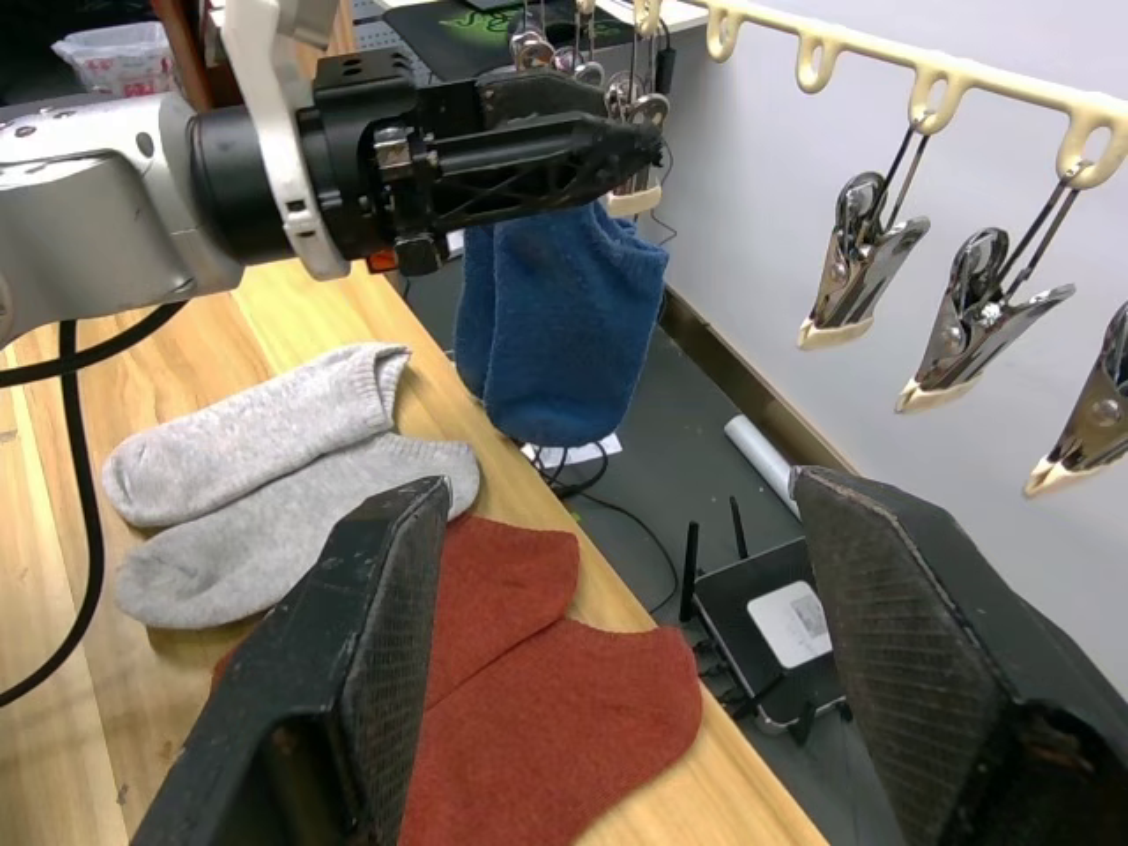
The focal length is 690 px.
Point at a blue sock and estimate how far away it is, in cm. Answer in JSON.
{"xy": [577, 277], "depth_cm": 32.1}
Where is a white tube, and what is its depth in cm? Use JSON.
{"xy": [742, 432], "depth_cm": 123.6}
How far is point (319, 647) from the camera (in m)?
0.063
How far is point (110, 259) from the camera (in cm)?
20.0
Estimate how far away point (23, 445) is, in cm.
38.8
